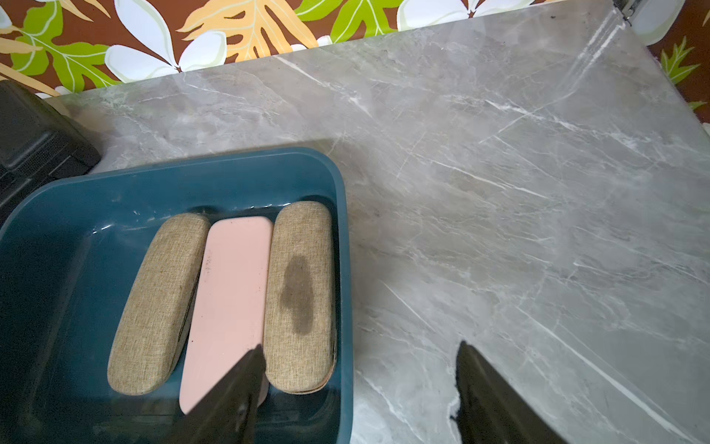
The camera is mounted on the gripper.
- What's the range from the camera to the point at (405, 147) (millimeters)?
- 308 millimeters.
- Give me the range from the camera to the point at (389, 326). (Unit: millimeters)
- 237 millimeters.
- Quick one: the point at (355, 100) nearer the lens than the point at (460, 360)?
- No.
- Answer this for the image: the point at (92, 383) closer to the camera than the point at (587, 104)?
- Yes.
